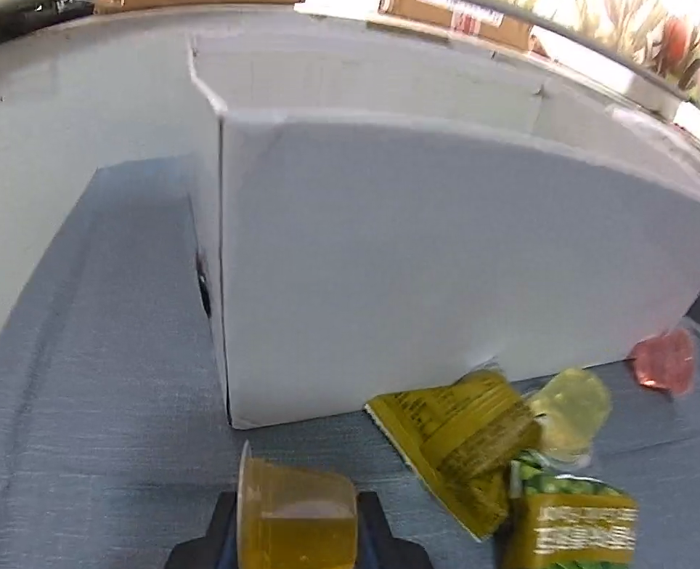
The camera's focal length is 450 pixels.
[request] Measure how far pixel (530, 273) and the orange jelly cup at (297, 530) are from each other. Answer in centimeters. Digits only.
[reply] 12
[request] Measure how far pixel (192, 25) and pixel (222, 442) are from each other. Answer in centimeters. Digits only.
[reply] 40
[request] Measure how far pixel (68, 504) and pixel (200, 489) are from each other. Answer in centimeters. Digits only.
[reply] 5
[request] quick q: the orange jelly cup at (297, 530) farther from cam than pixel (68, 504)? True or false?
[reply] false
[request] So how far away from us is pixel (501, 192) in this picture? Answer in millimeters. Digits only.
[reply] 125
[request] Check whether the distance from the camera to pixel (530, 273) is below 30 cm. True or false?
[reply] true
